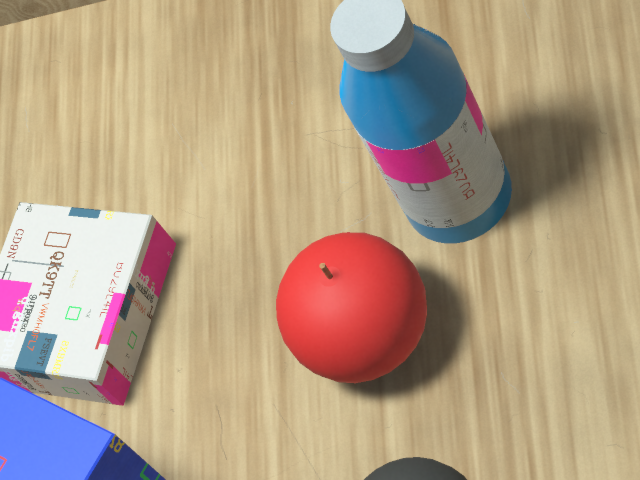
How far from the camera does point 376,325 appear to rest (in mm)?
717

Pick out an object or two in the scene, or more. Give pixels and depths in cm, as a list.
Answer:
- box (78,298): 79.3 cm

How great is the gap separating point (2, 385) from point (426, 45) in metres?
0.215

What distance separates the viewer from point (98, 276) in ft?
2.609

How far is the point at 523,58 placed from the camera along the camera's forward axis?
2.671 ft

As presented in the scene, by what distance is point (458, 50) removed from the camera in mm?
828

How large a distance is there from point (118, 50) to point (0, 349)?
0.598ft

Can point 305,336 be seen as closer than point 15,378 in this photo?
Yes

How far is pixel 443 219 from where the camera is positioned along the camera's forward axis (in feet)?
2.496

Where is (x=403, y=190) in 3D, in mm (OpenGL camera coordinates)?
(35, 21, -746)

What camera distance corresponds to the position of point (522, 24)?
32.41 inches

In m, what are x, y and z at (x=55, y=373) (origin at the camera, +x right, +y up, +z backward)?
(-0.117, -0.059, -0.779)

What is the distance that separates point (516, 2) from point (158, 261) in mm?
208

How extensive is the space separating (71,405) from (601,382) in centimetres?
24.3

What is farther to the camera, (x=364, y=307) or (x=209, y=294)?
(x=209, y=294)

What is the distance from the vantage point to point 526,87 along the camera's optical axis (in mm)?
806

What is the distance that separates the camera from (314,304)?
72.1 cm
